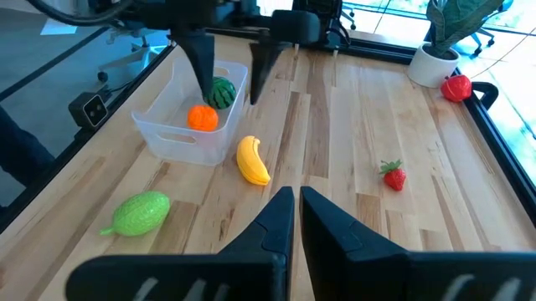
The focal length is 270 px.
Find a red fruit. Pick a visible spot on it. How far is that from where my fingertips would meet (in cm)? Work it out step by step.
Where the fingertips would meet: at (297, 197), depth ≈ 10.9 cm
Red fruit: at (456, 87), depth ≈ 61.6 cm
Forward = object depth − fingertip depth = 61.6 − 10.9 = 50.7 cm
Right of the fingertips ≈ 41.5 cm
Down from the fingertips ≈ -16.5 cm
Total distance = √(forward² + right² + down²) = √(50.7² + 41.5² + (-16.5)²) = 67.6 cm
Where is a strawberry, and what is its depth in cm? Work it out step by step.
Location: (394, 174)
Opposite edges: (392, 162), (394, 189)
Span in the image = √((394 − 392)² + (189 − 162)²) = 27 px
True span ≈ 4.3 cm
Depth = focal length × true span ÷ span in the image = 270 × 4.3 ÷ 27 = 43.0 cm
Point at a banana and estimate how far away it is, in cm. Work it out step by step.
Location: (252, 167)
Opposite edges: (238, 165), (260, 159)
Span in the image = √((260 − 238)² + (165 − 159)²) = 23 px
True span ≈ 3.6 cm
Depth = focal length × true span ÷ span in the image = 270 × 3.6 ÷ 23 = 42.3 cm
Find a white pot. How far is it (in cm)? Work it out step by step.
Location: (429, 70)
Opposite edges: (413, 56), (451, 73)
Span in the image = √((451 − 413)² + (73 − 56)²) = 42 px
True span ≈ 9.5 cm
Depth = focal length × true span ÷ span in the image = 270 × 9.5 ÷ 42 = 61.1 cm
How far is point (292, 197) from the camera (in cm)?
9.4
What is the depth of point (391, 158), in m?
0.489
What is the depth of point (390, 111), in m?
0.588
